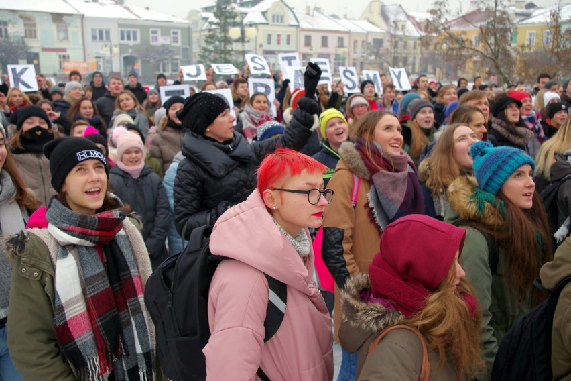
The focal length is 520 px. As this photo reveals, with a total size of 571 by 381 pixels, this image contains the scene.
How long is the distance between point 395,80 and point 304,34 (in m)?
60.8

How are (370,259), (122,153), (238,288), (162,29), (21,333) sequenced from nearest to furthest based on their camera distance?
(238,288) < (21,333) < (370,259) < (122,153) < (162,29)

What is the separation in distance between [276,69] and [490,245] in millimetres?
61440

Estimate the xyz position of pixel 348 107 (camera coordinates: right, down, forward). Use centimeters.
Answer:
(89, -117, 734)

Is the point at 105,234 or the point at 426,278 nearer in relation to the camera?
the point at 426,278

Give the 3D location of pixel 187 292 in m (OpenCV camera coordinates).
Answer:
(-0.37, 0.38, 1.95)

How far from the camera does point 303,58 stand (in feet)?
226

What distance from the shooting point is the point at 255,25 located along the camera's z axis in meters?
66.1

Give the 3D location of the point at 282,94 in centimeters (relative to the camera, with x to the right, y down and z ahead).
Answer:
(-6, -204, 1100)

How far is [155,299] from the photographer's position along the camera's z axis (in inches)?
80.6

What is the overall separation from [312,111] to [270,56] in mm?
65196

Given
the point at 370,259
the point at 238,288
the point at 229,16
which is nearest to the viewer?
the point at 238,288

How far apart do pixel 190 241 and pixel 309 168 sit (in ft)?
1.84

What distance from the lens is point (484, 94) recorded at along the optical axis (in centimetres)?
602

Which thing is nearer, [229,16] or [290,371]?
[290,371]

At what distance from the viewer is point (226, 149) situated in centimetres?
354

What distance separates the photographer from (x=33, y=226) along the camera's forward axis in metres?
2.48

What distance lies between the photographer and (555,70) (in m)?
18.1

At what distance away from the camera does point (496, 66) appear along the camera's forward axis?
752 inches

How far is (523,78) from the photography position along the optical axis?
72.5 feet

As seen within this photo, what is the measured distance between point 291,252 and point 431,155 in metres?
2.63

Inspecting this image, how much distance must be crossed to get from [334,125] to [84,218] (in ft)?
9.94

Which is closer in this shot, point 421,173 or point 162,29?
point 421,173
